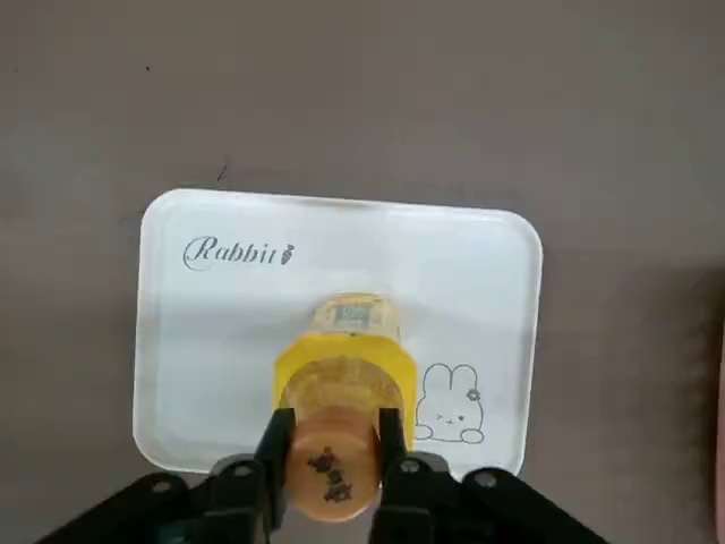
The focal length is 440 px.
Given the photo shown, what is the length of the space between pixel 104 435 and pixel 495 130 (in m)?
0.394

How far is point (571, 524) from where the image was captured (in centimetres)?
8.6

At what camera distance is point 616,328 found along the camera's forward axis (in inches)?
13.41

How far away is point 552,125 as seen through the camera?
0.334m

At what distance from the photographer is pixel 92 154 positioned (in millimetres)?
343

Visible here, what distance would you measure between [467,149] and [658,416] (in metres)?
0.259

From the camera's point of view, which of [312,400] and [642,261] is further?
[642,261]

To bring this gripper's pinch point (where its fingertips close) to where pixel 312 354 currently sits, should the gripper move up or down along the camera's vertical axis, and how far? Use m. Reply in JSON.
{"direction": "up", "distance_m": 0.022}

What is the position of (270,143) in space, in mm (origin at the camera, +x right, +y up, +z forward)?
(-73, 101, 339)

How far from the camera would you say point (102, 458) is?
0.354 m

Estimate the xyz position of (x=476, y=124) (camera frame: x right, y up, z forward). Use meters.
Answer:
(0.086, 0.115, 0.335)

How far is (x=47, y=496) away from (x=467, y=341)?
0.364m

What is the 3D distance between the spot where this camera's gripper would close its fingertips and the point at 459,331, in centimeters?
20.4

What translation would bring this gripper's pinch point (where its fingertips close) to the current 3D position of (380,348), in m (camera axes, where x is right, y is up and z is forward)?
(0.015, 0.023, 0.031)

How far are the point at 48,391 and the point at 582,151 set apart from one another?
46.5 centimetres

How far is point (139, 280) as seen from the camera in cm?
34.5

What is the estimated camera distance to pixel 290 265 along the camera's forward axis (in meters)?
0.343

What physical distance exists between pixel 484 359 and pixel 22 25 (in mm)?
442

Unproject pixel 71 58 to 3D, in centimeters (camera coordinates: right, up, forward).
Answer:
(-22.7, 16.8, 33.9)

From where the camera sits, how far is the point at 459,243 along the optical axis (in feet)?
1.107

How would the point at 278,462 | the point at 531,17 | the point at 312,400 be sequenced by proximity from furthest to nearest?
1. the point at 531,17
2. the point at 312,400
3. the point at 278,462

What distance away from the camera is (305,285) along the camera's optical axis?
343mm

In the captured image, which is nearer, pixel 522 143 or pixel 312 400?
pixel 312 400

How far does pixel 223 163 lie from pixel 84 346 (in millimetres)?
185

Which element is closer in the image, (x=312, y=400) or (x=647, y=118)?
(x=312, y=400)

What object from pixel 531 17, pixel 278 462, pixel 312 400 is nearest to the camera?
pixel 278 462

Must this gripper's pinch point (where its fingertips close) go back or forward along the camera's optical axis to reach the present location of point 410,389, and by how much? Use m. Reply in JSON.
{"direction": "forward", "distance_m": 0.030}
